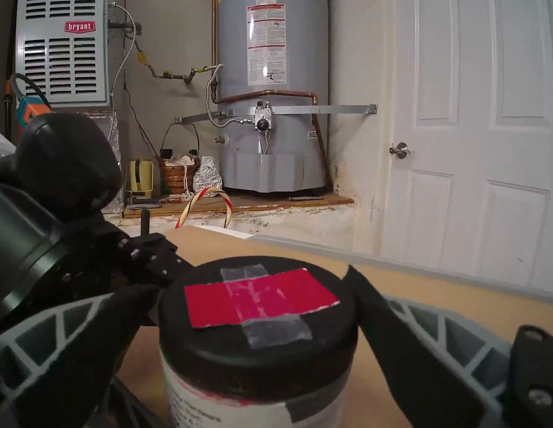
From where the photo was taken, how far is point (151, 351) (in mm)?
187

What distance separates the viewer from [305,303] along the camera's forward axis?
101 millimetres

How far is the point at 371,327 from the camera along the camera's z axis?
95 mm

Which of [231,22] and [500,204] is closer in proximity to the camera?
[500,204]

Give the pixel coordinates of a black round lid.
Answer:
(257,314)

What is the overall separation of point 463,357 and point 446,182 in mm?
1229

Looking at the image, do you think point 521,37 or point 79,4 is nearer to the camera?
point 521,37

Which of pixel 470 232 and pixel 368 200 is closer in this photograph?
pixel 470 232

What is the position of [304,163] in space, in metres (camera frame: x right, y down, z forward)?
(0.147, -0.262, 1.549)

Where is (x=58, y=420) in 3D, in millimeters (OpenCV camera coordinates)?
(-50, 49, 57)

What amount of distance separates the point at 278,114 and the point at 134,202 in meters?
0.805

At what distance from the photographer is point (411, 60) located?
1.215 meters

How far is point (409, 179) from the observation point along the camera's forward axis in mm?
1301

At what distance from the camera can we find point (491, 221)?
0.967 m

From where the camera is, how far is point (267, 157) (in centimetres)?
145.6

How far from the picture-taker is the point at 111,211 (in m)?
1.231

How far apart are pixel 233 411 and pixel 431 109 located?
1335mm

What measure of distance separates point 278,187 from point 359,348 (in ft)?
4.305
